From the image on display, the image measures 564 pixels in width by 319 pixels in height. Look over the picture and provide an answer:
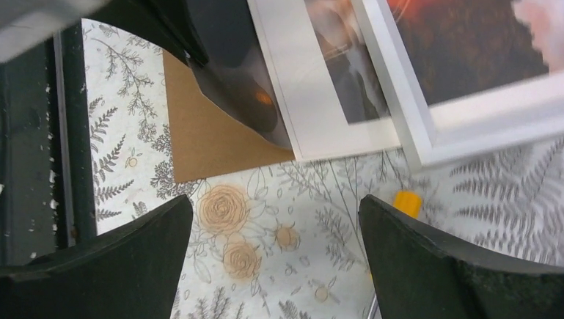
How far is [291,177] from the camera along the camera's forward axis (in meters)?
0.253

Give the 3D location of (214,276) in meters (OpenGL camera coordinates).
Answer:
(-0.052, -0.090, -0.239)

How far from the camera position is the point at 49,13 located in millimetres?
73

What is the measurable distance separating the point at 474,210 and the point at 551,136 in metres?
0.070

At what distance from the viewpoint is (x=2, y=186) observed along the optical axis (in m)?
0.275

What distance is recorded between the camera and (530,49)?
256 mm

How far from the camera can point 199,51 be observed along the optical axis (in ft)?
0.660

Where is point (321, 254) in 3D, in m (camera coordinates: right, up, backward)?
(0.029, -0.071, -0.236)

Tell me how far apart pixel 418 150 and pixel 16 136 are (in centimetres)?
34.9

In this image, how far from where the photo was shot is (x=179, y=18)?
0.168 m

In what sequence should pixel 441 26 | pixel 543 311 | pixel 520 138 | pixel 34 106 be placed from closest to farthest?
pixel 543 311 < pixel 520 138 < pixel 441 26 < pixel 34 106

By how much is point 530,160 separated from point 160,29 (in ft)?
0.880

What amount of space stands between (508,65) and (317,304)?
0.239m

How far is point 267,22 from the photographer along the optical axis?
0.948 feet

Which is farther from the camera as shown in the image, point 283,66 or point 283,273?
point 283,66

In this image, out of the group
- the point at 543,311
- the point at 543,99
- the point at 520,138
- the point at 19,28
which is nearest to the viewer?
the point at 543,311

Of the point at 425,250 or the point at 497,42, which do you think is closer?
the point at 425,250

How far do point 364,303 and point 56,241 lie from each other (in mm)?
254

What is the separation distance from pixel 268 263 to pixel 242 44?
188mm

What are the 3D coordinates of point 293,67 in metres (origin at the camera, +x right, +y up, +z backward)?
(0.010, 0.079, -0.274)

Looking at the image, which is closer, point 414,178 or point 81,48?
point 414,178

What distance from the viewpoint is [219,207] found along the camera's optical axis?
9.95 inches

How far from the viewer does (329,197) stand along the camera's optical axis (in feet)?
0.806
